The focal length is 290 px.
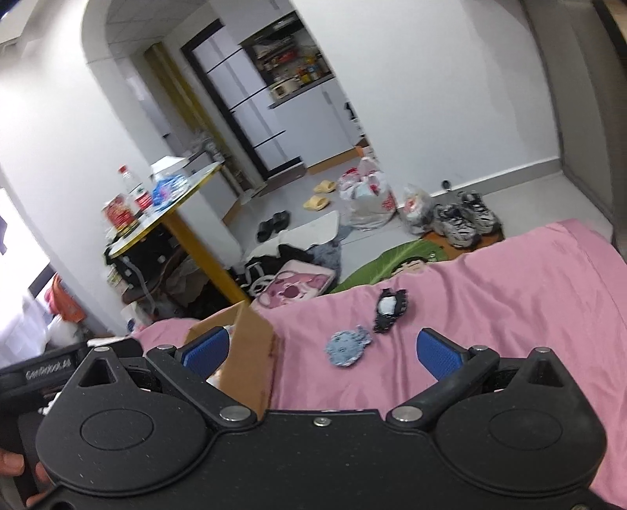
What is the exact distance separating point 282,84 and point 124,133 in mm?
1395

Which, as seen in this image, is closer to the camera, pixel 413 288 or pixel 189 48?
pixel 413 288

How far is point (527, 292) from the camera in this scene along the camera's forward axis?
303 millimetres

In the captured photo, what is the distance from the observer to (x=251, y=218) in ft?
8.446

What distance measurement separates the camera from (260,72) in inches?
95.74

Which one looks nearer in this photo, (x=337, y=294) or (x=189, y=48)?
(x=337, y=294)

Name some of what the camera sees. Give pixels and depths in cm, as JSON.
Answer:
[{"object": "blue plush", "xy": [348, 347], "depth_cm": 39.4}, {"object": "pink bedspread", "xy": [509, 298], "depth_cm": 31.2}]

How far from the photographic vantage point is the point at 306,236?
174.4cm

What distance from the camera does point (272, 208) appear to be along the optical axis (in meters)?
2.500

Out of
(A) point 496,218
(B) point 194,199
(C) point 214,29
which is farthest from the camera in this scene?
(C) point 214,29

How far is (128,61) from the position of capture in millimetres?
2046

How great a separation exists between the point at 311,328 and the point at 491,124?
1.168 metres

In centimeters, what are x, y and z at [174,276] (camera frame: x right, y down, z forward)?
(-88.8, 10.5, 160.4)

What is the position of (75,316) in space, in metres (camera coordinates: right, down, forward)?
(-1.929, 0.446, 1.640)

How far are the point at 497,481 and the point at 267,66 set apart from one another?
3.046m

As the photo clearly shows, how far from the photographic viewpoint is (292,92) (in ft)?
7.136

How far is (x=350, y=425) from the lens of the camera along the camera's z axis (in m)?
0.054

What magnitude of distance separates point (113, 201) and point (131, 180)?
0.102 meters
